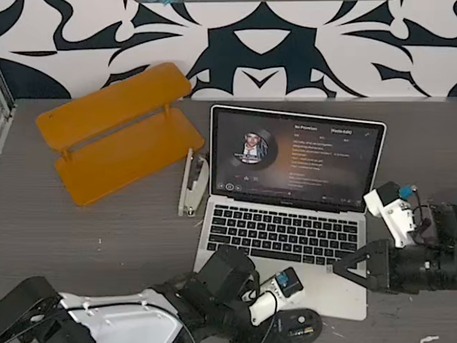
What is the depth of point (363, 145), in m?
0.93
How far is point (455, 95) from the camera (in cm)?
127.1
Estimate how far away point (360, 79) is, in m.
1.22
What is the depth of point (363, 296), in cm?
92.2
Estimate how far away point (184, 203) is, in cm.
101.6
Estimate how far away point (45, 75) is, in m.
1.21
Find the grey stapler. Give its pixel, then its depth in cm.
(196, 169), 107.6 cm
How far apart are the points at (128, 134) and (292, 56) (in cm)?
38.9
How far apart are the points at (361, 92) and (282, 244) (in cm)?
46.5
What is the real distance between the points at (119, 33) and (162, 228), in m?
0.42
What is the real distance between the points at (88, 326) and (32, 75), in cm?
84.7
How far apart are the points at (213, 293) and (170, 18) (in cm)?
62.1
